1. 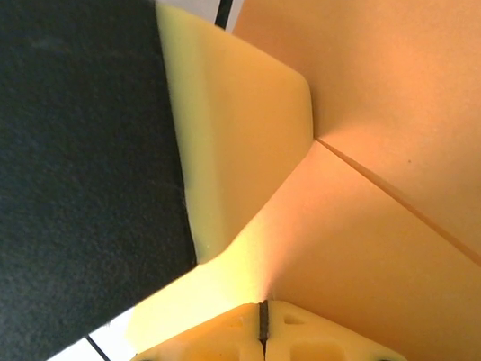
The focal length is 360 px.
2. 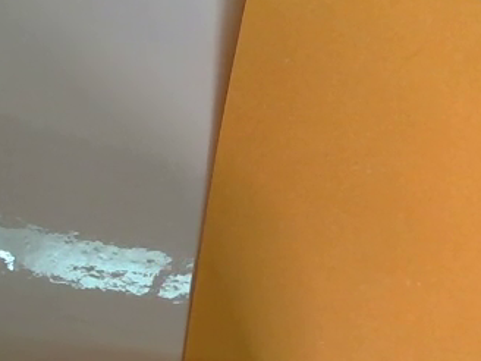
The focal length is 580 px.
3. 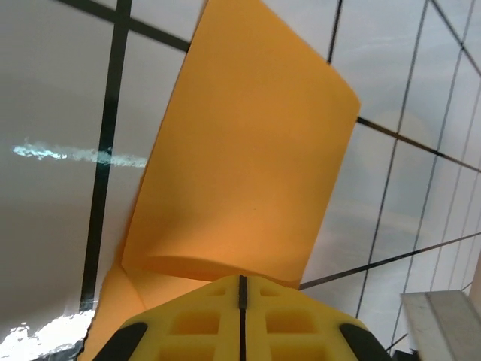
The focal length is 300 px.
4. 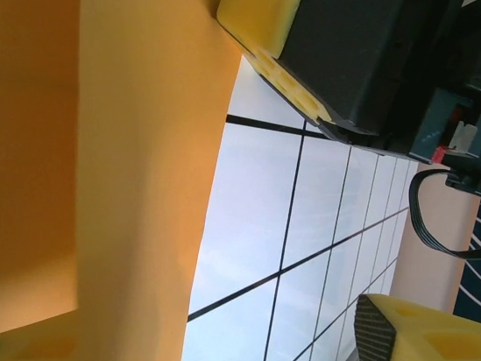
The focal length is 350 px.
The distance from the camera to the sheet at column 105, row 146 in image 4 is 11.7 centimetres.
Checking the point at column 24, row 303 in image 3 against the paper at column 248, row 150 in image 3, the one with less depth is the point at column 24, row 303 in image 3.
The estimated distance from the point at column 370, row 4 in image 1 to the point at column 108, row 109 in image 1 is 5.3 centimetres.
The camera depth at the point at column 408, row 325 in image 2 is 10.7 centimetres.
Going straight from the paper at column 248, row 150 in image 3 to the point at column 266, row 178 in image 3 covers 1.7 centimetres.
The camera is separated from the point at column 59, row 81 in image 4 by 10.2 centimetres.
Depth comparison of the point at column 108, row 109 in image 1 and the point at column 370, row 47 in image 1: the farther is the point at column 370, row 47 in image 1.
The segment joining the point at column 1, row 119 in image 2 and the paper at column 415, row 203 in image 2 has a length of 7.2 centimetres.
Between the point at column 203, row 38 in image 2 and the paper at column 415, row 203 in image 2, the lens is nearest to the point at column 203, row 38 in image 2.
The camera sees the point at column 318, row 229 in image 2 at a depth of 9.6 centimetres.
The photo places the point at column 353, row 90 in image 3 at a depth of 16.6 centimetres.
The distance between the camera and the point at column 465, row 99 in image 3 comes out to 31.1 centimetres.
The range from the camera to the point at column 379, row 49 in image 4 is 11.4 centimetres.
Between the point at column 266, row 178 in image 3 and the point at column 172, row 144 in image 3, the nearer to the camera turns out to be the point at column 172, row 144 in image 3.
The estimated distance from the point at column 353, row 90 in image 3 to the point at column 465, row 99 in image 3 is 23.0 centimetres.
